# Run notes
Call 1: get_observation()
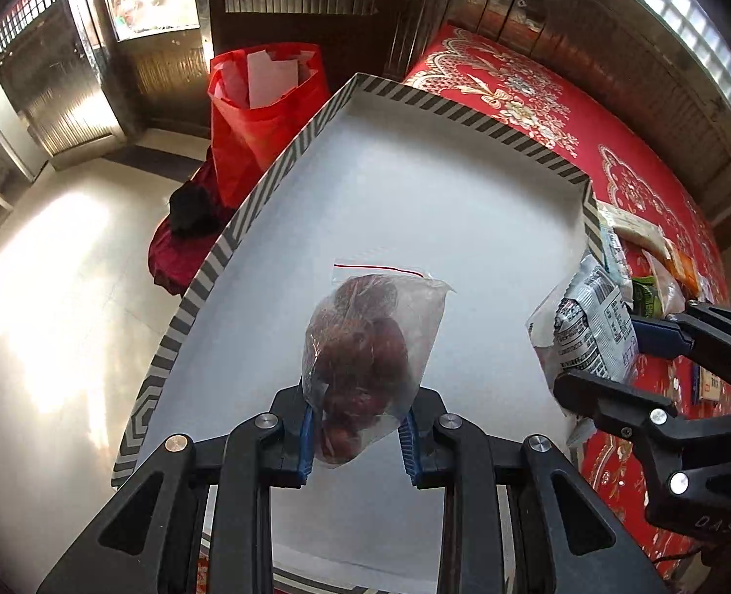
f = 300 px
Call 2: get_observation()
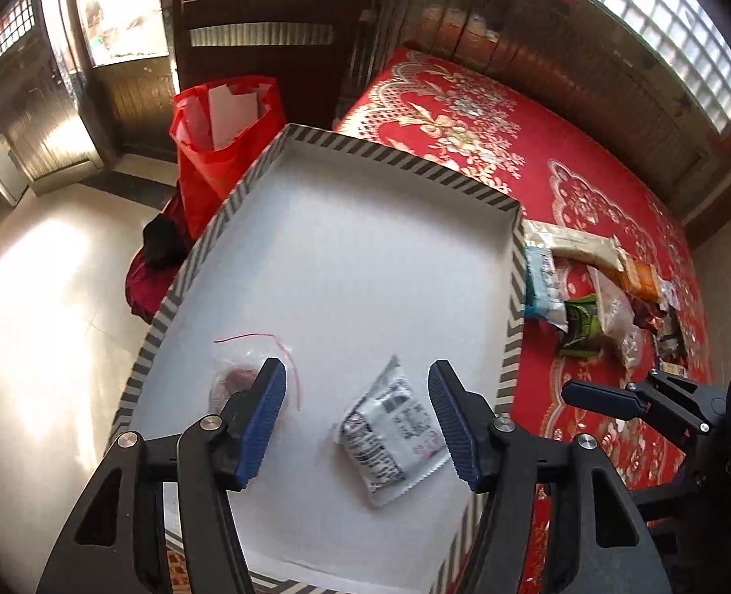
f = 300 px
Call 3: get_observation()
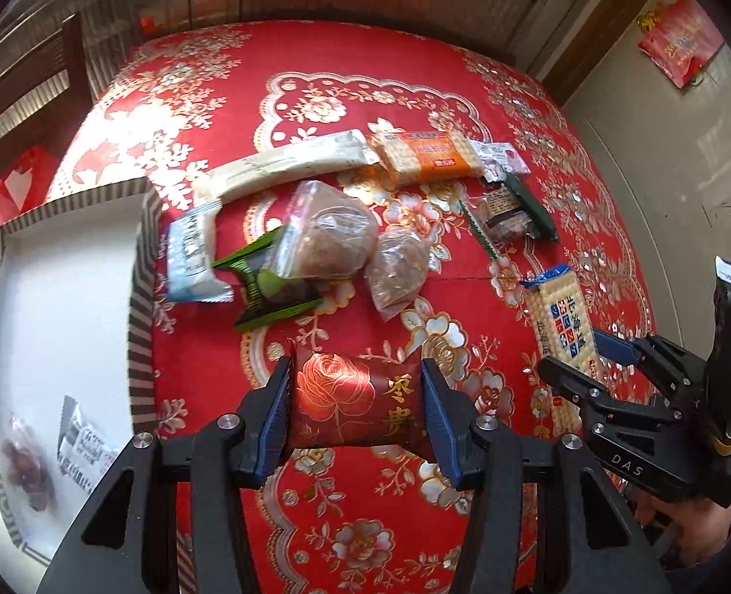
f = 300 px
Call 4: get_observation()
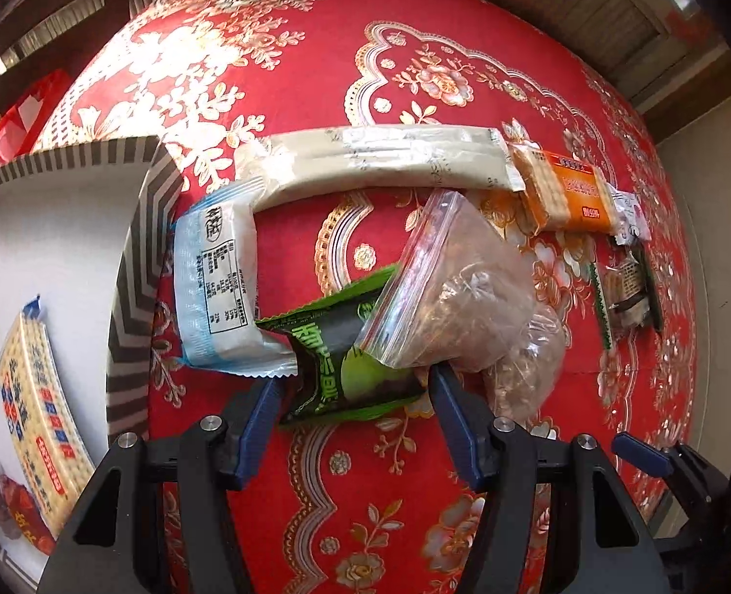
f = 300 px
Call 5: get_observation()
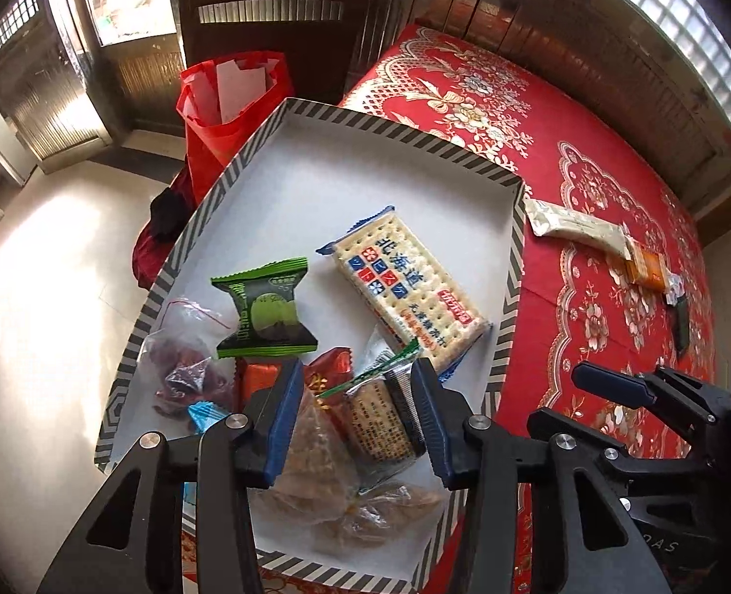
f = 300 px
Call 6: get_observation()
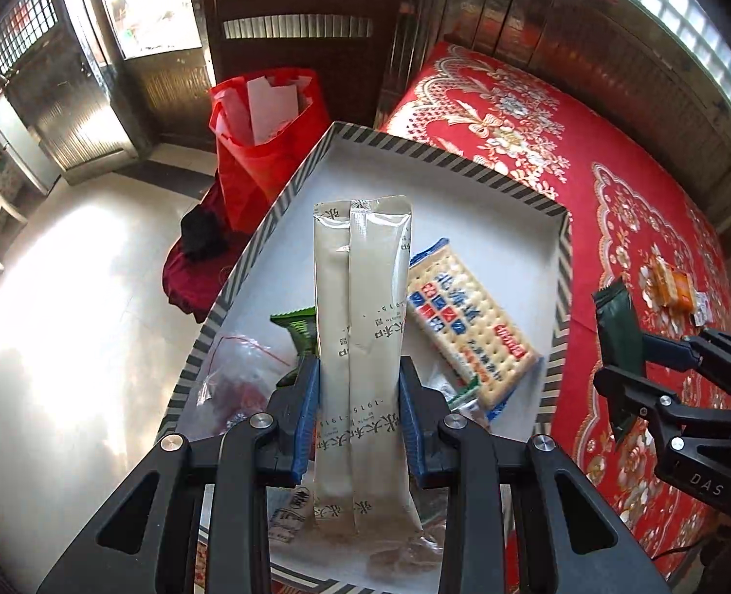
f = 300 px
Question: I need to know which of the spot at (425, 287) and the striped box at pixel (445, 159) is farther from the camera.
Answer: striped box at pixel (445, 159)

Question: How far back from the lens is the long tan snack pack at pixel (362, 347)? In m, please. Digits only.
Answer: 0.113

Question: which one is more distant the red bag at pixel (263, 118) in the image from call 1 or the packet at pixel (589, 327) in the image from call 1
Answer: red bag

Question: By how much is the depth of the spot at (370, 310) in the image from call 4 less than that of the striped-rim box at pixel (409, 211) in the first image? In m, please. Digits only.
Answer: 0.090

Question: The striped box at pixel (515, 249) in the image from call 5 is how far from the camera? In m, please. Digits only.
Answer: 0.210

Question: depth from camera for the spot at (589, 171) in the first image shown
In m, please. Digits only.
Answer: 0.265

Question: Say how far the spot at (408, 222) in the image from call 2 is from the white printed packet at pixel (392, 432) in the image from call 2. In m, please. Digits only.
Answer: 0.168

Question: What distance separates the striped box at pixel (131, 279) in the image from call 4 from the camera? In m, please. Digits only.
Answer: 0.088

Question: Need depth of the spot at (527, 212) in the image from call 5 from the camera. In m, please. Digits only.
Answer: 0.261

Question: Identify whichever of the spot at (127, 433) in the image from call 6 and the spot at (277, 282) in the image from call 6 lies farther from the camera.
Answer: spot at (127, 433) in the image from call 6

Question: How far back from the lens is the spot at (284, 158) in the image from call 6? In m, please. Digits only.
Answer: 0.392

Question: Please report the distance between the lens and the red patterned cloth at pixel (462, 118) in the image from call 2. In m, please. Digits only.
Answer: 0.351

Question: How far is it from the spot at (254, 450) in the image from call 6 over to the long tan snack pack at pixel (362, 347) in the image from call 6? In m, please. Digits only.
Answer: 0.058

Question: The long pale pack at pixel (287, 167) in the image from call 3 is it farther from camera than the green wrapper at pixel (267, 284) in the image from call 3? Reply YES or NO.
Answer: YES

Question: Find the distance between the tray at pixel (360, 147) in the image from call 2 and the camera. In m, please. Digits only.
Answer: 0.242

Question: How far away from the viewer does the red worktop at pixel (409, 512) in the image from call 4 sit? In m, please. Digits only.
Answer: 0.126

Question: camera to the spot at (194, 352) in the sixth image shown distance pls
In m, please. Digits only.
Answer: 0.158

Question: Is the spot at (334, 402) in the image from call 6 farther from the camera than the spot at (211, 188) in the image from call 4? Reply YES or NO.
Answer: NO

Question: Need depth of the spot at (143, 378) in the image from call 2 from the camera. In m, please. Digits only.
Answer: 0.145

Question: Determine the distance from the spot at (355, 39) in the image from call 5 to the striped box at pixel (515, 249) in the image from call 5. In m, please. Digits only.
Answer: 0.500

